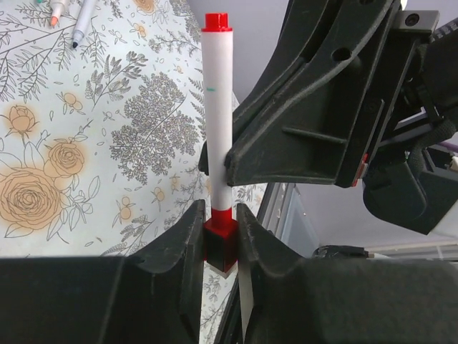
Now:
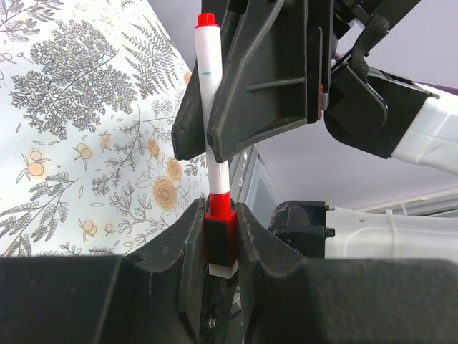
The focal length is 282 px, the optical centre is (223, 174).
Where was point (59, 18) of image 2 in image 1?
[144, 74]
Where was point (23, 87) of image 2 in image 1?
[118, 140]
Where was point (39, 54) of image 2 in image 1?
[130, 108]
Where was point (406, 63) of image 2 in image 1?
hidden
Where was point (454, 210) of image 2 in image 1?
out of view
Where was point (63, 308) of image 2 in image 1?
on the gripper
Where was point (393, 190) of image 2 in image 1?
hidden
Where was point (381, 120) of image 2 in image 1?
moved
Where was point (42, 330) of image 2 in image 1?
on the gripper
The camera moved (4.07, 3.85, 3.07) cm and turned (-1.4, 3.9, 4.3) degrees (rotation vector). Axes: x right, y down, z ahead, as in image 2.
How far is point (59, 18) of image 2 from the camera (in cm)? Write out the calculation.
Same point in image 1: (144, 74)
Lens distortion: small
Corrected for the turn = (144, 74) rotated by (1.4, -3.9, -4.3) degrees = (114, 71)
Parallax in x = 114 - 59 = 55 px
Pixels from centre = 114 - 223 = -109 px
Depth = (focal length × move right - pixels from centre × move ahead) / parallax = (282 × 4.07 - (-109) × 3.07) / 55 = (1147.74 - (-334.63)) / 55 = 1482.37 / 55 = 27.0 cm
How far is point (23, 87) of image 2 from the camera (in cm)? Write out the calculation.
Same point in image 1: (118, 140)
Lens distortion: small
Corrected for the turn = (118, 140) rotated by (1.4, -3.9, -4.3) degrees = (93, 141)
Parallax in x = 93 - 23 = 70 px
Pixels from centre = 93 - 223 = -130 px
Depth = (focal length × move right - pixels from centre × move ahead) / parallax = (282 × 4.07 - (-130) × 3.07) / 70 = (1147.74 - (-399.1)) / 70 = 1546.84 / 70 = 22.1 cm
